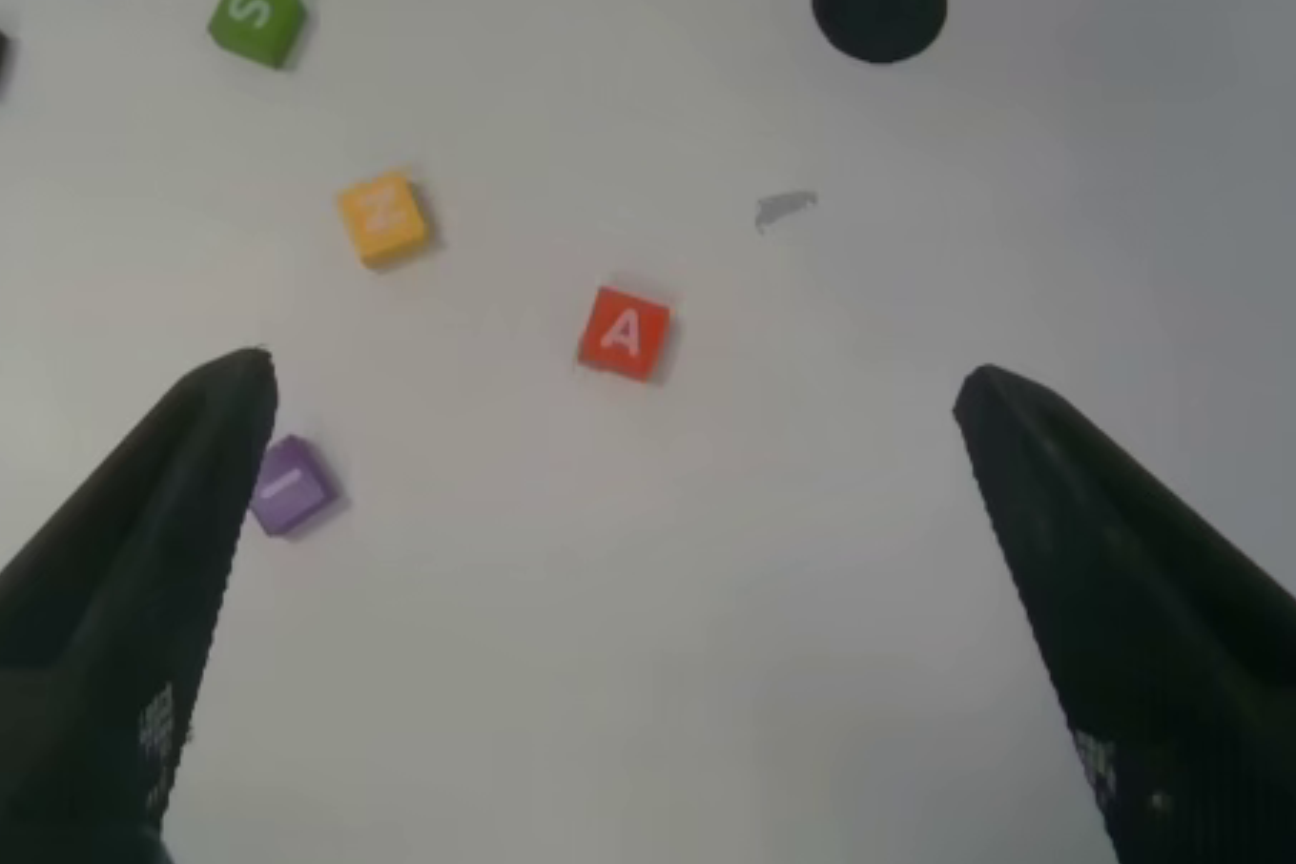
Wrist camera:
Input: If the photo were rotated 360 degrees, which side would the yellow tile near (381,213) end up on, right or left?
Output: left
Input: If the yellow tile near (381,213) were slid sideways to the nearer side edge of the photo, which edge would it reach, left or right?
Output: left
